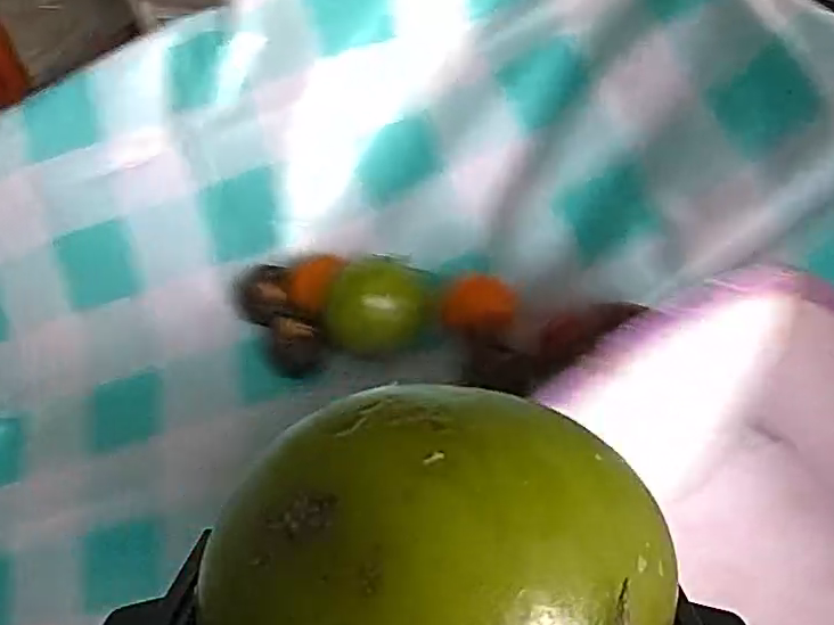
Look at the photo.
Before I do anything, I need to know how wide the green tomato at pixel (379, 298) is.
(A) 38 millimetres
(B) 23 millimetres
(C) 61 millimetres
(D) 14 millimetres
C
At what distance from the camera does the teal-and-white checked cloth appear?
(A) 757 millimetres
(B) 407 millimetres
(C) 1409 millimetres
B
